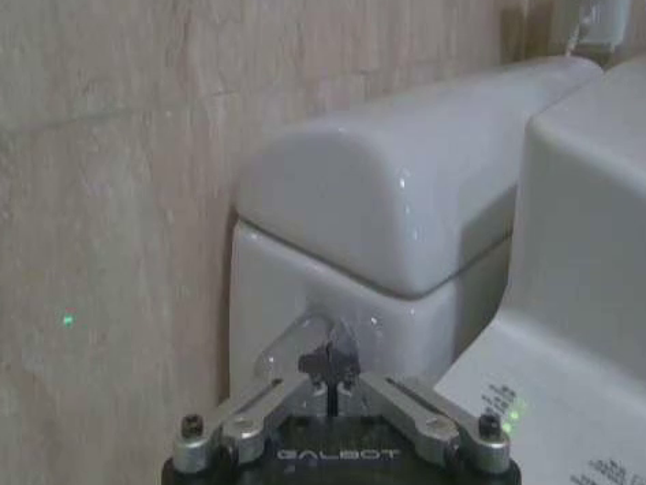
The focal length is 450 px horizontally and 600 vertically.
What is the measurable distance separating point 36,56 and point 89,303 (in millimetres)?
104

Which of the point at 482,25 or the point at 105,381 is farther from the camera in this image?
the point at 482,25

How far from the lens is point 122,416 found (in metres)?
0.272

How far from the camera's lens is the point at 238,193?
0.314m

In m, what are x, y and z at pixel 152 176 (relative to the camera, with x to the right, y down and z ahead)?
(-0.109, -0.031, 0.278)

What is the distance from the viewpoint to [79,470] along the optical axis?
255 mm

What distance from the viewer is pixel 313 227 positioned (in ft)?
0.866

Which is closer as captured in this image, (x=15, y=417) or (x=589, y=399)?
(x=589, y=399)

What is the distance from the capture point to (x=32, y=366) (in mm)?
233

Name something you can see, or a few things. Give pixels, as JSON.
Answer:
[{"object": "flush lever", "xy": [309, 343]}]

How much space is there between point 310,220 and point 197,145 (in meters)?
0.096

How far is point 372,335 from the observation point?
0.236 metres

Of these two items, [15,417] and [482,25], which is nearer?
[15,417]

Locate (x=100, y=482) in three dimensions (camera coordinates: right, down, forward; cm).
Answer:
(-13.4, 10.8, 26.4)

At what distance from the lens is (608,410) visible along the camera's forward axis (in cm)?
18.0

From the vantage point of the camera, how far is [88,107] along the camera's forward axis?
0.807 feet

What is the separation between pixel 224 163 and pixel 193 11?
0.262 ft

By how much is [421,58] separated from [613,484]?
45.4 cm
